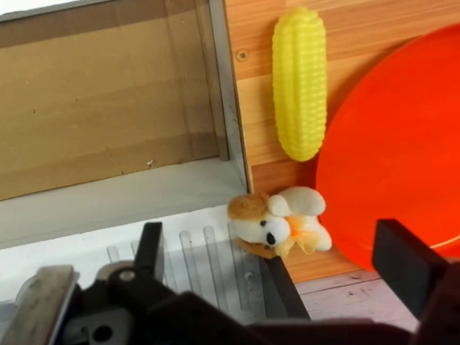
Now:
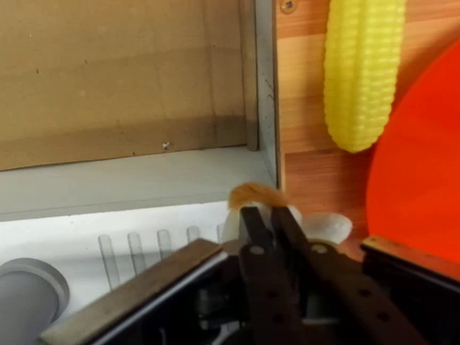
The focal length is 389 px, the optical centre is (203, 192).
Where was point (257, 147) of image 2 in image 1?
[228, 158]
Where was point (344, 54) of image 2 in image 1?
[286, 92]
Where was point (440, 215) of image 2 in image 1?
[373, 201]
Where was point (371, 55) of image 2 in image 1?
[306, 92]
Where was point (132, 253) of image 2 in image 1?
hidden
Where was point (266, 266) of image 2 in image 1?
on the gripper
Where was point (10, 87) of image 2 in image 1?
[10, 126]
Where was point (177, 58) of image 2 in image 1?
[153, 90]
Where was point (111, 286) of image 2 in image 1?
hidden
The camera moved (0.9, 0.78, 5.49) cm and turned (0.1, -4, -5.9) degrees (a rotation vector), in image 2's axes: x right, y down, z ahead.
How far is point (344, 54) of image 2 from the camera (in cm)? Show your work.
In image 1: (286, 92)
Lens distortion: small
With the camera's turn undone = (286, 92) rotated by (-0.1, 4, 5.9) degrees = (325, 102)
Shift in y = 102 - 54 = 48 px
Pixels from centre = 102 - 192 = -90 px
Depth = (focal length * move down - pixels from centre * move ahead) / shift = (389 * 0.78 - (-90) * 5.49) / 48 = (303.42 - (-494.1)) / 48 = 797.52 / 48 = 16.6 cm
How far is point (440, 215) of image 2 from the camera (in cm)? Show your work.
In image 1: (373, 201)
Lens distortion: small
With the camera's turn undone = (373, 201) rotated by (-0.1, 4, 5.9) degrees = (404, 221)
Shift in x = 404 - 440 = -36 px
Pixels from centre = 404 - 203 = 201 px
Depth = (focal length * move right - pixels from centre * move ahead) / shift = (389 * 0.9 - 201 * 5.49) / (-36) = (350.1 - 1103.49) / (-36) = -753.39 / (-36) = 20.9 cm
